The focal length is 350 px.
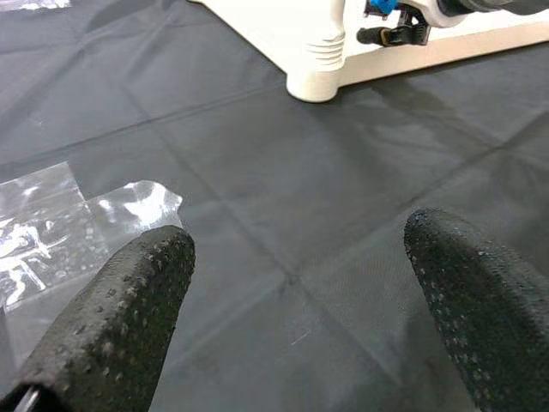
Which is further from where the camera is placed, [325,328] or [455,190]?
[455,190]

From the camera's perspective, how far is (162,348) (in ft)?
0.257

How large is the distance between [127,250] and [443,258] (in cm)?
7.5

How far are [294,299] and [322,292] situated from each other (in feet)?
0.059

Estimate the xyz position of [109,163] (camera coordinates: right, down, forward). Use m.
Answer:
(-0.131, -0.031, 0.272)

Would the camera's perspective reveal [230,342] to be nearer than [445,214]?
No

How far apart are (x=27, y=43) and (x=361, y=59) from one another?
368mm

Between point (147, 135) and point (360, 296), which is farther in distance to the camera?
point (147, 135)

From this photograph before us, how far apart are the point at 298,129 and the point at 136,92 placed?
0.539 ft

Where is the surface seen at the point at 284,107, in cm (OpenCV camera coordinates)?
(0.8, -9.6, 34.8)

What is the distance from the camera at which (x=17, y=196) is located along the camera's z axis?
24.1 cm

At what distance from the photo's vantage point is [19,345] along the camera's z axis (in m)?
0.177

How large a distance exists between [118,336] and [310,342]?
150 millimetres

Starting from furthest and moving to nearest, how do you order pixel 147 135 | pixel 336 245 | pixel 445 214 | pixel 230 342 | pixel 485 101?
1. pixel 485 101
2. pixel 147 135
3. pixel 336 245
4. pixel 230 342
5. pixel 445 214

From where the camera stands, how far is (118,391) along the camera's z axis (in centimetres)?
6.3

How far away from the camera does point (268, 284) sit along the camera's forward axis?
21.5 centimetres

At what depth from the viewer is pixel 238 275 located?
0.218m

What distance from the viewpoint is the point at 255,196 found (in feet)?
0.860

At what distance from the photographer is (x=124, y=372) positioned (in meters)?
0.064

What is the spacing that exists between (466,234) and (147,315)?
73 millimetres

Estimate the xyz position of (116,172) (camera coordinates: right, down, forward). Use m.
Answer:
(-0.122, -0.024, 0.266)

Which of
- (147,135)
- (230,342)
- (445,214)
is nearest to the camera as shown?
(445,214)

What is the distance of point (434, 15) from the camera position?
29.1 cm
